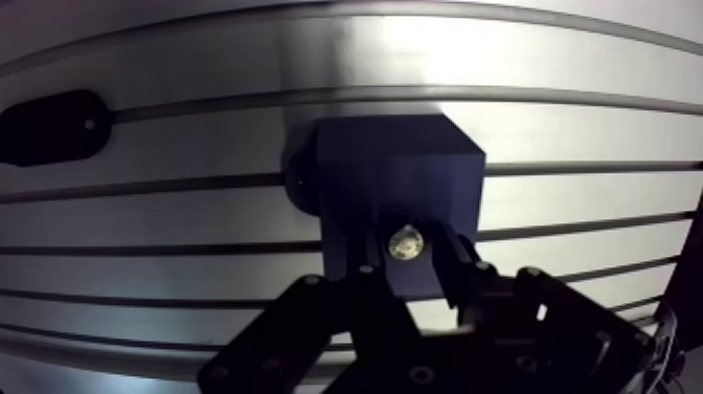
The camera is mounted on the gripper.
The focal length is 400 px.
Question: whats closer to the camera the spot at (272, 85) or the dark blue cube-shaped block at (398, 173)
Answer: The dark blue cube-shaped block at (398, 173), it seems.

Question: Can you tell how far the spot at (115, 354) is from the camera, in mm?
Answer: The camera is 321mm from the spot at (115, 354).

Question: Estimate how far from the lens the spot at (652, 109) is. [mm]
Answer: The depth is 228mm.

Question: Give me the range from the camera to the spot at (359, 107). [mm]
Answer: The camera is 227mm from the spot at (359, 107).

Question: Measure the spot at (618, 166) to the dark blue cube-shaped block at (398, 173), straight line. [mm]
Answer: It's about 206mm.

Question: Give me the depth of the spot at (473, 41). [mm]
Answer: About 208mm.

